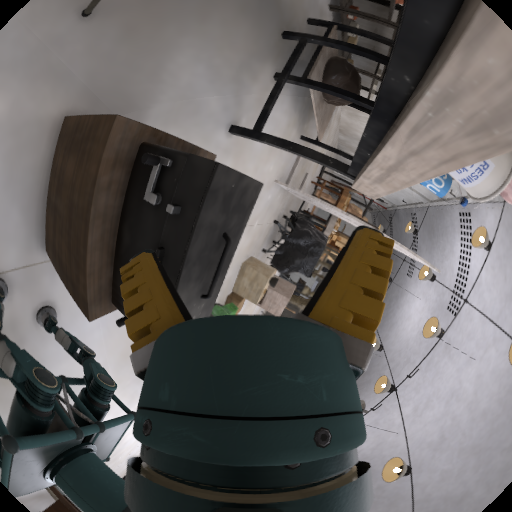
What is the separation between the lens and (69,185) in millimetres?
286

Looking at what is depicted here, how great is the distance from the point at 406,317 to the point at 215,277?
10476 millimetres

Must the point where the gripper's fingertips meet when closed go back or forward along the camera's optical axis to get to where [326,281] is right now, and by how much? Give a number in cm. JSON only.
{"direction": "back", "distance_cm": 4.2}

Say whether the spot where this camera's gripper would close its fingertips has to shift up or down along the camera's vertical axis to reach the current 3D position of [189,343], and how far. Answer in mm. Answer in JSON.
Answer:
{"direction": "down", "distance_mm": 19}

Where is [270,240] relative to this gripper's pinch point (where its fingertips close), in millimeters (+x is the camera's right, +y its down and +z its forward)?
(255, -272, 3458)

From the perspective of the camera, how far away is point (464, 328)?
3.526 metres

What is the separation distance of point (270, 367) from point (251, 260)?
2.735m

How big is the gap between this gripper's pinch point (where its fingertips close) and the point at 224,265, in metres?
0.330

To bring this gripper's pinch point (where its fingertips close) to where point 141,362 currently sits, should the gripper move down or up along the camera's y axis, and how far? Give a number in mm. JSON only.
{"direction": "down", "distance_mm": 33}

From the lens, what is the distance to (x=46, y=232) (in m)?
0.388

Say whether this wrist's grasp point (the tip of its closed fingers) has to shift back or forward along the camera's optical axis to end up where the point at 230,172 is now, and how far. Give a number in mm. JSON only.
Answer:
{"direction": "forward", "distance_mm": 155}

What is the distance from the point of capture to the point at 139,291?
0.271ft

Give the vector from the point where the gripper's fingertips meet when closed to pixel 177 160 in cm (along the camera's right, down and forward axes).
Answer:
(-11.1, -13.8, 14.1)

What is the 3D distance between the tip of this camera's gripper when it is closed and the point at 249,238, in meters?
2.304

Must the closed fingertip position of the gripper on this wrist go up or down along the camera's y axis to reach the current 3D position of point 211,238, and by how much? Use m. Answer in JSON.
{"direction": "up", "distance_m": 0.029}

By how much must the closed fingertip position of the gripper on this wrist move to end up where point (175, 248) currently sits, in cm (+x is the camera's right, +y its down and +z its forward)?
(-11.6, -1.2, 16.7)

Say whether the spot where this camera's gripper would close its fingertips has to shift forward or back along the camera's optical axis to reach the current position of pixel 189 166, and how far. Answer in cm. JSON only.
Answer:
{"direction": "forward", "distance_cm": 13.6}

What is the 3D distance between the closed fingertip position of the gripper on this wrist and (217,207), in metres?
0.197

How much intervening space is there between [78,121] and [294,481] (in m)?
0.564

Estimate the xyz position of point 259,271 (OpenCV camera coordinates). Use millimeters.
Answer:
(44, 196, 2591)
